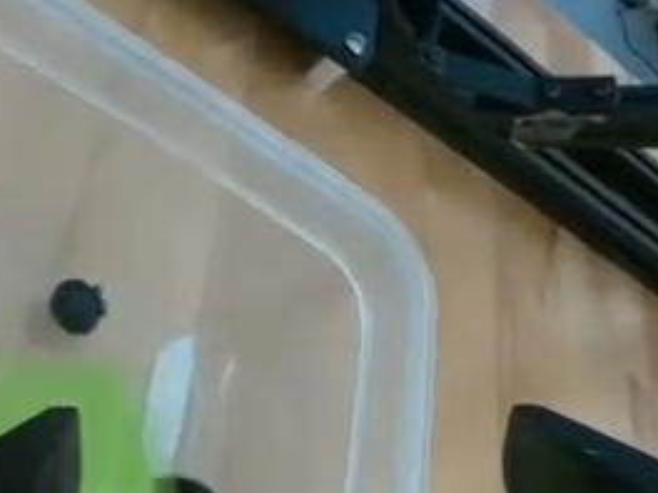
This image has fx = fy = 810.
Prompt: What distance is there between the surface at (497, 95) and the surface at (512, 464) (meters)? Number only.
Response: 0.281

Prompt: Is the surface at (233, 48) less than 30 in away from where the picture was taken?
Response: yes

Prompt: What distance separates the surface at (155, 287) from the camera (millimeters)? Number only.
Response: 240

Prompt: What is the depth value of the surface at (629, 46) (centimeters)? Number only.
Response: 277.0

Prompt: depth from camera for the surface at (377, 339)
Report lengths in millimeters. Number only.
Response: 210

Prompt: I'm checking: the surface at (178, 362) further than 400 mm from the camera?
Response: no

